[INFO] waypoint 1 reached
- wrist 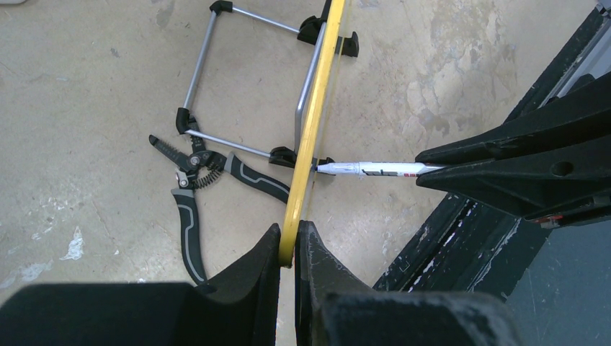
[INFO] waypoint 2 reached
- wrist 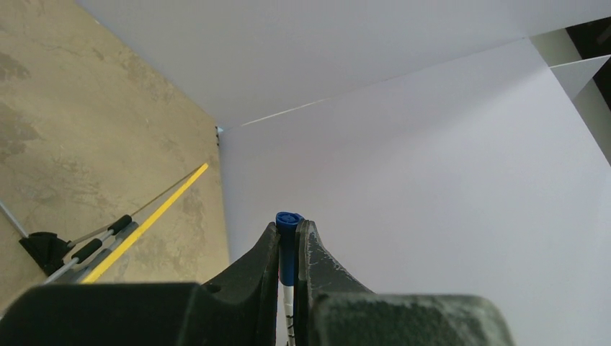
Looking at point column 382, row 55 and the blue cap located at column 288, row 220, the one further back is point column 382, row 55.
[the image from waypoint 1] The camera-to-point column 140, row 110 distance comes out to 30.7 centimetres.
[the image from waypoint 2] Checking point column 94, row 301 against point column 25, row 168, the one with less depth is point column 94, row 301.
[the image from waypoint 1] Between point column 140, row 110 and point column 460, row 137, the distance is 38.3 centimetres.
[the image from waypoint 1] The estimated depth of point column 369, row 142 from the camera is 37.0 centimetres.
